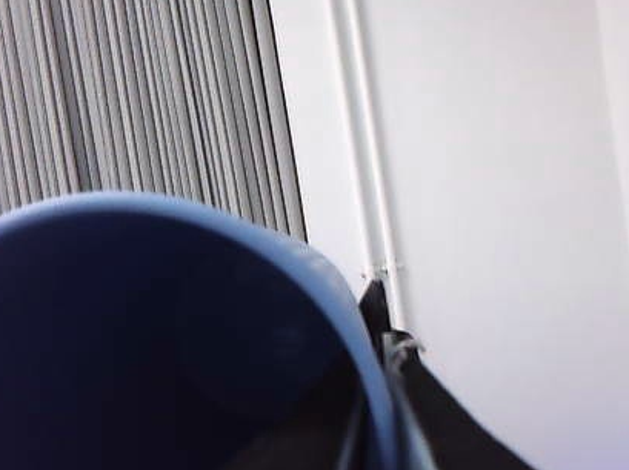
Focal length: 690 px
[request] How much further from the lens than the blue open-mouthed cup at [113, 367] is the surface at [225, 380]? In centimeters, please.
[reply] 3.0 cm.
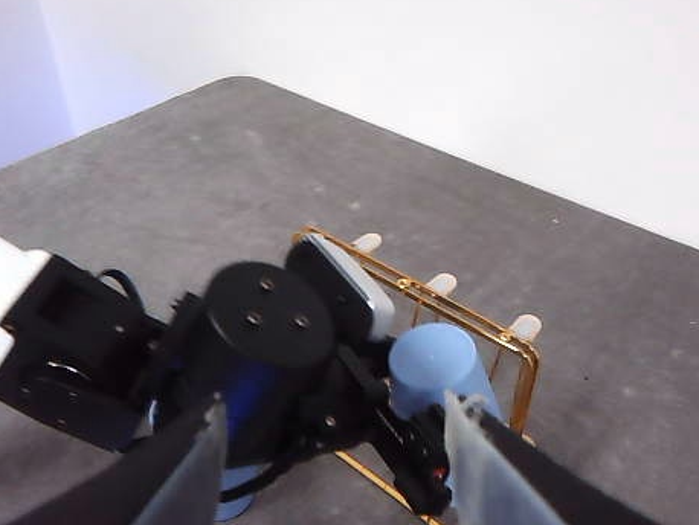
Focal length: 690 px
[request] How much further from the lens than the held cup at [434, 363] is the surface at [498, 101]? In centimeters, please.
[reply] 58.4 cm.
